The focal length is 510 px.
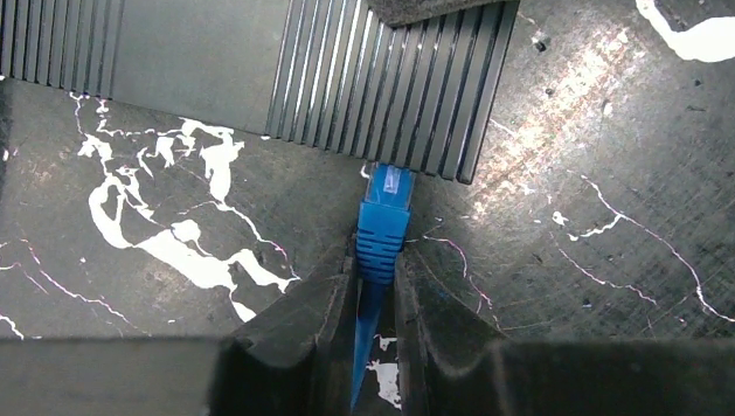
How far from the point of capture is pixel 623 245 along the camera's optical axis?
14.6 centimetres

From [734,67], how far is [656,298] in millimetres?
69

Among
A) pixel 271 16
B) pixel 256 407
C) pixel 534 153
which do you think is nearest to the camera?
pixel 256 407

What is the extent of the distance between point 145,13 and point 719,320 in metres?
0.180

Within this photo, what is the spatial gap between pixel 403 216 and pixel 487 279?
3.9 centimetres

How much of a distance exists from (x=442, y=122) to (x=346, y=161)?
1.45 inches

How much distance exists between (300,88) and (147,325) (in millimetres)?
97

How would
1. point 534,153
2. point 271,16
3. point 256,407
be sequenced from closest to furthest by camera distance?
1. point 256,407
2. point 271,16
3. point 534,153

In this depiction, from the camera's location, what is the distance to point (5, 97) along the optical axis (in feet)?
0.497

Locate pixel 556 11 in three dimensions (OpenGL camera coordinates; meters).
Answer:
(0.051, 0.053, -0.133)

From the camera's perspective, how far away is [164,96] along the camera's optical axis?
121mm

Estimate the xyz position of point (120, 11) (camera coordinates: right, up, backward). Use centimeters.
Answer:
(-5.7, 4.6, -11.7)

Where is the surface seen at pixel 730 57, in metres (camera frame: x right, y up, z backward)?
(0.099, 0.041, -0.132)

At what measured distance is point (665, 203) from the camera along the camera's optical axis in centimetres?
14.2

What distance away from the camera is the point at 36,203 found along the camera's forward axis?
15.9 centimetres

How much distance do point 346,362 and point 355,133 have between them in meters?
0.052

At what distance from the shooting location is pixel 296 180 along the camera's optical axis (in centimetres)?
15.0

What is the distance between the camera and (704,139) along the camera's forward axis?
137 millimetres

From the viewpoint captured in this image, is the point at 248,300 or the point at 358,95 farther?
the point at 248,300

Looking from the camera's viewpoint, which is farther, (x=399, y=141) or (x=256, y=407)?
(x=399, y=141)

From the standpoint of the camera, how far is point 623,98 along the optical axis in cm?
13.7

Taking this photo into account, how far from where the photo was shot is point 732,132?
0.447 ft

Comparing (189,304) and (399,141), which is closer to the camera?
(399,141)
